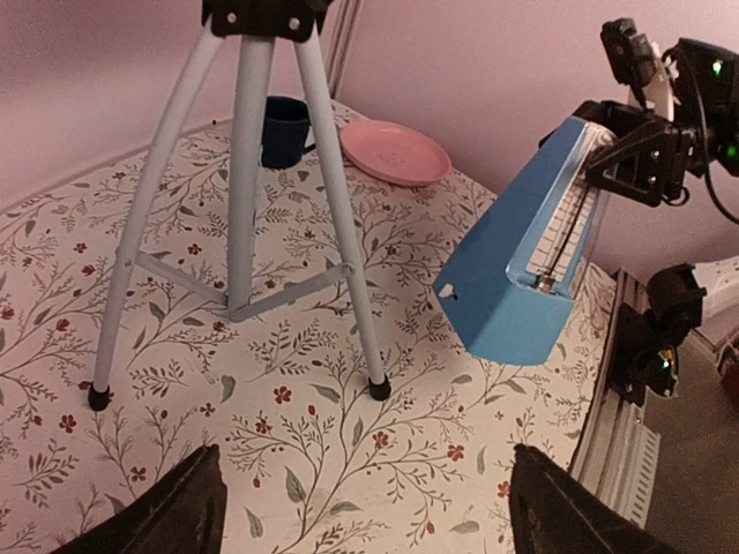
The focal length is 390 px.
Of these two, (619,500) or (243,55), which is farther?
(619,500)

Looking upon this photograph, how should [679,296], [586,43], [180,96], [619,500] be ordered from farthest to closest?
[586,43] > [679,296] > [619,500] > [180,96]

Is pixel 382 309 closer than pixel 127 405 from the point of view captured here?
No

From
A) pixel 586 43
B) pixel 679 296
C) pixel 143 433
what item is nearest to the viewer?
pixel 143 433

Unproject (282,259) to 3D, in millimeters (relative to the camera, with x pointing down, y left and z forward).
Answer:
(-15, 96, 447)

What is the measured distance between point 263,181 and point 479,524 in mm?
498

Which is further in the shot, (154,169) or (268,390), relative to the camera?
(268,390)

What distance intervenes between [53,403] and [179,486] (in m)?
0.306

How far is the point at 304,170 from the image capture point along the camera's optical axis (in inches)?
22.99

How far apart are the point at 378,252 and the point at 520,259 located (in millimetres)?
238

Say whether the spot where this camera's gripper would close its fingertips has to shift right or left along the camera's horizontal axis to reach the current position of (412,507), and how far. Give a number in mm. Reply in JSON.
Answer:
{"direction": "right", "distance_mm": 39}

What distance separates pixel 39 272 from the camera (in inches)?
13.19

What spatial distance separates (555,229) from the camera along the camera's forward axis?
273 mm

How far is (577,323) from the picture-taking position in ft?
1.669

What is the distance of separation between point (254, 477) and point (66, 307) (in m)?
0.256

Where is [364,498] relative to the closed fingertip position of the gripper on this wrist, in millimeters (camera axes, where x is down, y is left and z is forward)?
(134, 2, 195)

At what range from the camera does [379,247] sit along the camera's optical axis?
1.658 feet

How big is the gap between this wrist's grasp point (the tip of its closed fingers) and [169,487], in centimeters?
5.0

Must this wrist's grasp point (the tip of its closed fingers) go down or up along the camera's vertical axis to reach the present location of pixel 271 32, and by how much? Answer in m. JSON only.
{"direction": "up", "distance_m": 0.170}

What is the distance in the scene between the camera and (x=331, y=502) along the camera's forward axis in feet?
0.916

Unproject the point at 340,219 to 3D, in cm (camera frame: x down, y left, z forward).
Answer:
(-3.2, 1.6, 23.7)

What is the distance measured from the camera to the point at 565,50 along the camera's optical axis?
1.756 ft

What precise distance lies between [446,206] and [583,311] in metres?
0.273

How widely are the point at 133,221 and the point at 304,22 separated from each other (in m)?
0.143

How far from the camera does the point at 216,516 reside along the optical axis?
88 mm

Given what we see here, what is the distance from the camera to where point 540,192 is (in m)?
0.275

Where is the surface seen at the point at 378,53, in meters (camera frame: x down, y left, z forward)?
(-0.458, -0.026, 0.741)
